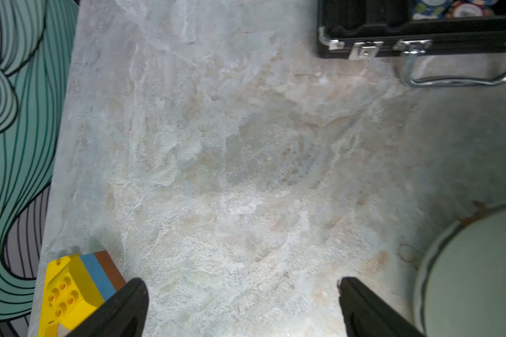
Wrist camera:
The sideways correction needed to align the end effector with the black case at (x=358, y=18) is 5.6 inches to the right.
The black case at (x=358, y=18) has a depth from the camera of 9.8 inches.
